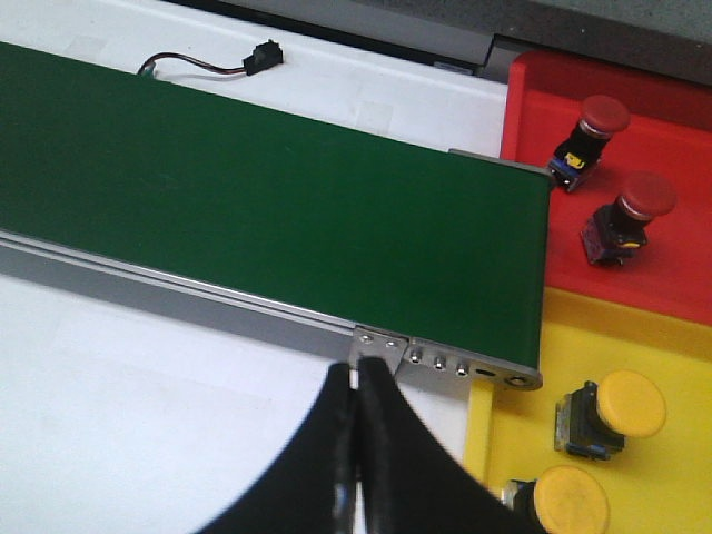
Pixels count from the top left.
**Question:** In standard image coordinates, is the x value of the yellow tray located at column 656, row 483 less than half the image width?
**Answer:** no

**Question:** Would you be wrong to say the yellow button located at column 631, row 403 is in neither the centre nor the left of the picture?
**Answer:** no

